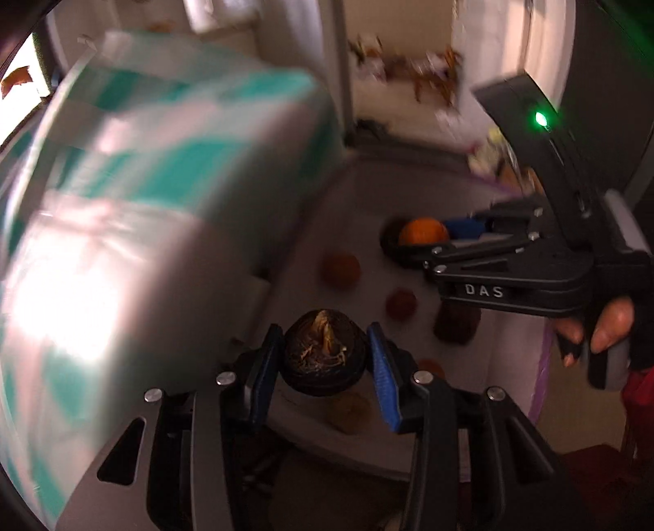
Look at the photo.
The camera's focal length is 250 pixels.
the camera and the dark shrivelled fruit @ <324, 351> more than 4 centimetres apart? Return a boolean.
true

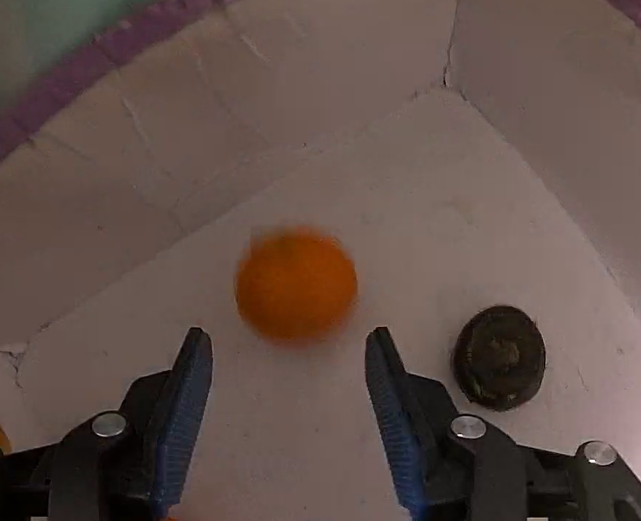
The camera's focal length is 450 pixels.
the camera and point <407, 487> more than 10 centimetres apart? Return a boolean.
false

